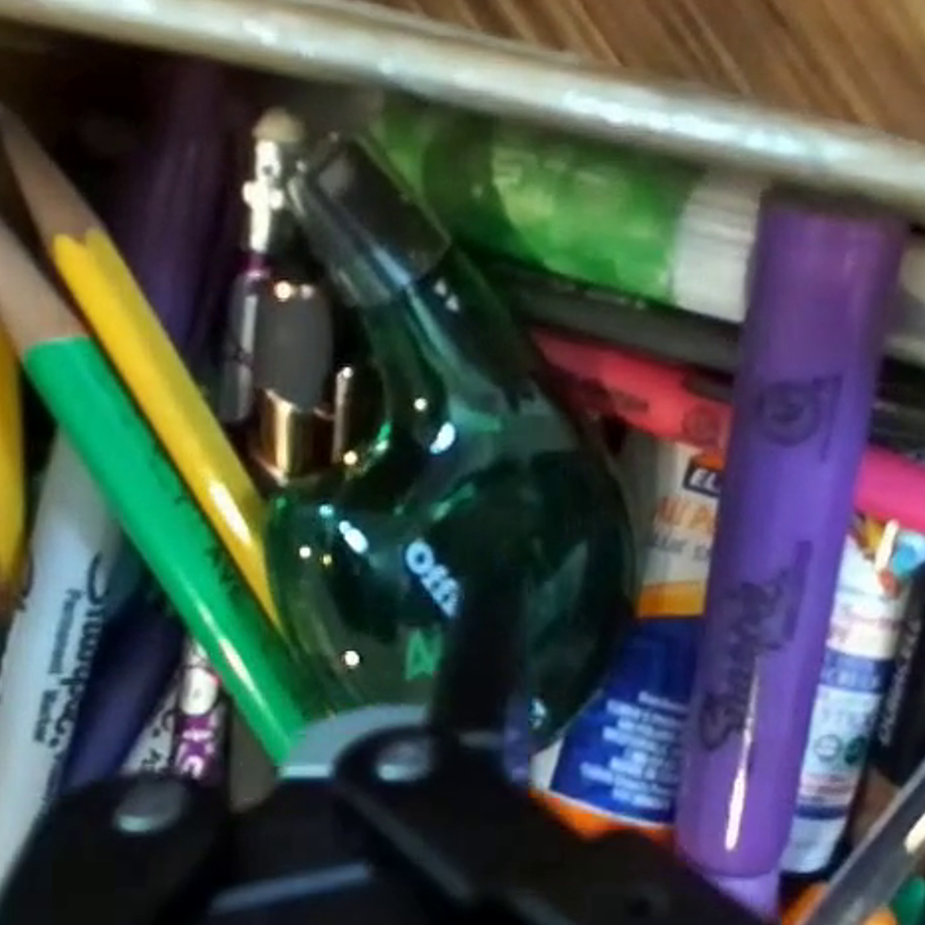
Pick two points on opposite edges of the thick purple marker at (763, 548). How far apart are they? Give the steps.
True span ≈ 1.6 cm
Edge pixels: (715, 539), (840, 563)
Span in pixels = sqrt((840 - 715)^2 + (563 - 539)^2) = 127 px
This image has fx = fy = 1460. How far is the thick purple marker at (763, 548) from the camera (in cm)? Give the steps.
Distance = focal length * true span / span in pixels = 1460 * 1.6 / 127 = 18.4 cm
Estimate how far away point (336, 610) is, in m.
0.179
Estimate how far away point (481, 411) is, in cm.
17.9
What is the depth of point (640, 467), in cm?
20.5
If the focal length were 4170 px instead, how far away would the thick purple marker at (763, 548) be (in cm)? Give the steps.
Distance = focal length * true span / span in pixels = 4170 * 1.6 / 127 = 52.5 cm
